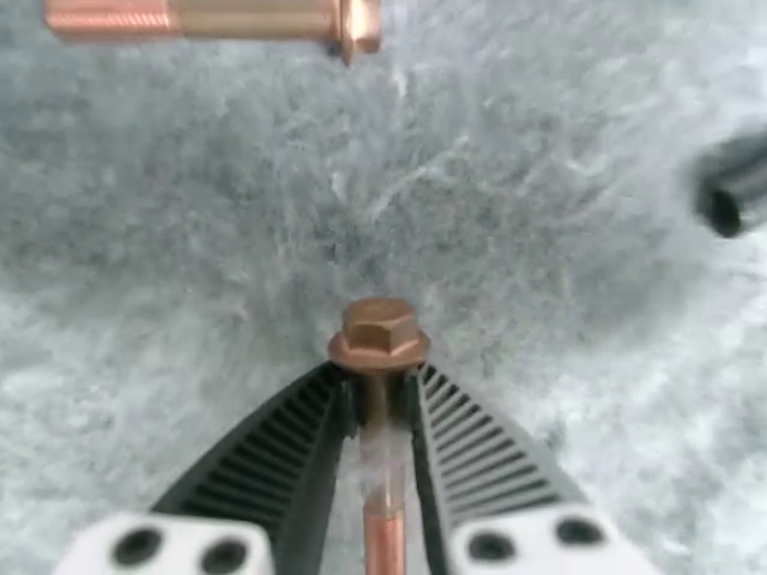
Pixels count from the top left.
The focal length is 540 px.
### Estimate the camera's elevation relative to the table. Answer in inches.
It's 5.6 inches up.

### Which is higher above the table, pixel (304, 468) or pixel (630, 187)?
Pixel (304, 468) is higher.

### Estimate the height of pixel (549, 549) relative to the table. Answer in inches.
Its height is 3.4 inches.

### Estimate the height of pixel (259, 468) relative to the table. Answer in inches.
Its height is 2.3 inches.

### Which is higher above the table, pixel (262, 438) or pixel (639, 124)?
It's pixel (262, 438).

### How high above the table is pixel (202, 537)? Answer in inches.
It's 3.0 inches up.

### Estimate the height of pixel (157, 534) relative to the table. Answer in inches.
It's 2.9 inches up.

